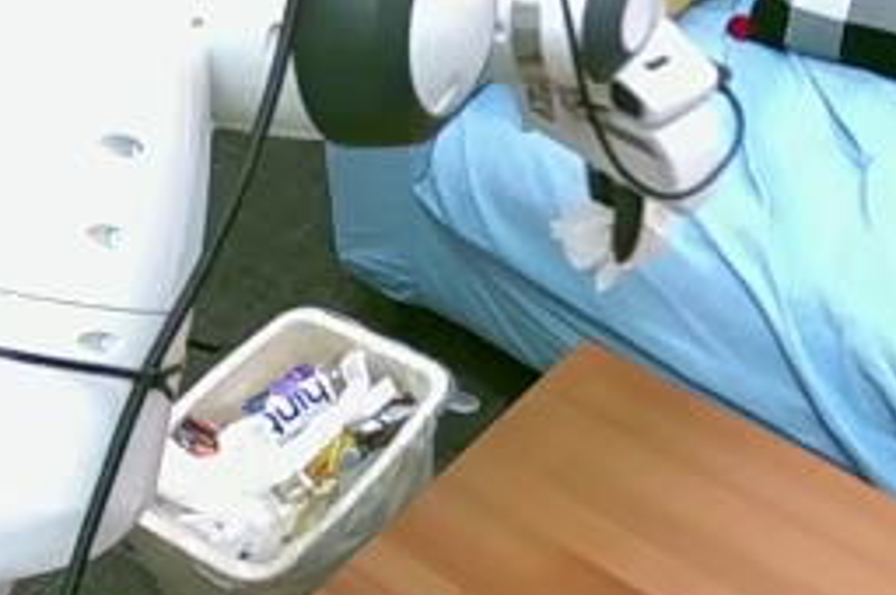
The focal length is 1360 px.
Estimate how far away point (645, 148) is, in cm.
100.5
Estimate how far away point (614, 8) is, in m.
0.85
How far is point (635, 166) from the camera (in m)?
1.02
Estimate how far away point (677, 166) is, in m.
0.97
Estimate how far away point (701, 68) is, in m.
0.96
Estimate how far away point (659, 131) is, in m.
0.96
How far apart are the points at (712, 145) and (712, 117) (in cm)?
2.0
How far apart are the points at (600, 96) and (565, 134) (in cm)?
10.8
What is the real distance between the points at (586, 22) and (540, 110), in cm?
25.2
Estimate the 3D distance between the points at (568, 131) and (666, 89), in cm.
14.0
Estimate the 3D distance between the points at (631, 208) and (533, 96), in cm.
12.1
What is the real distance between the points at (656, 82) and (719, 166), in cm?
8.2
